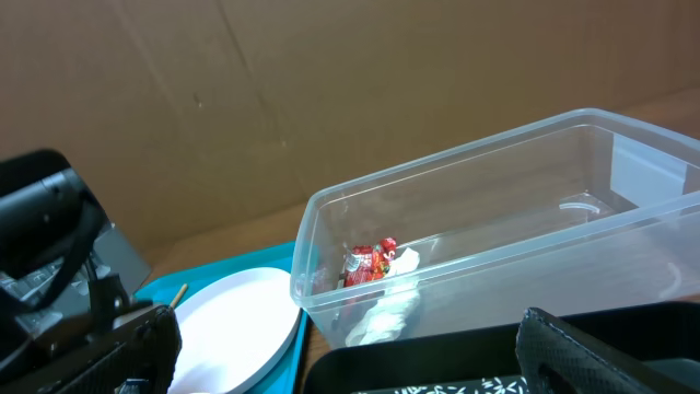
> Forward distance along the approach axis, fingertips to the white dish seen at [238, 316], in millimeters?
Close to 246 millimeters.
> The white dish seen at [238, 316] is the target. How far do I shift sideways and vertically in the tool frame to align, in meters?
Go 0.129 meters left and 0.231 meters down.
